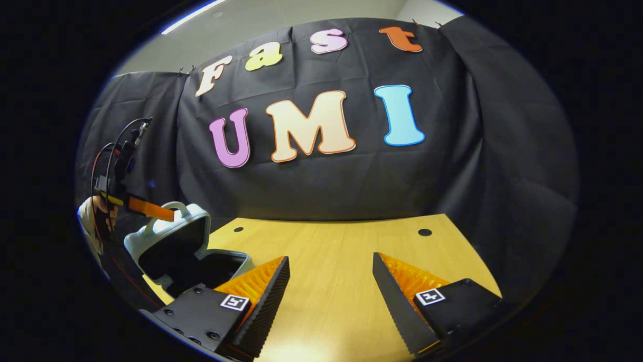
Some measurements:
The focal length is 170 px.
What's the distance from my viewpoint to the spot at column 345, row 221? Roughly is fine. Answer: approximately 759 millimetres
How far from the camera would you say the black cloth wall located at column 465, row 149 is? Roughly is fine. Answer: approximately 556 millimetres
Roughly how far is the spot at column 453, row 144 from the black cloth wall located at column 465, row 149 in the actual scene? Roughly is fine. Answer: approximately 83 millimetres
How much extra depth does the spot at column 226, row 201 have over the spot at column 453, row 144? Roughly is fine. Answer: approximately 289 millimetres
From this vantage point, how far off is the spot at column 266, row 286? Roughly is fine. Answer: approximately 90 millimetres
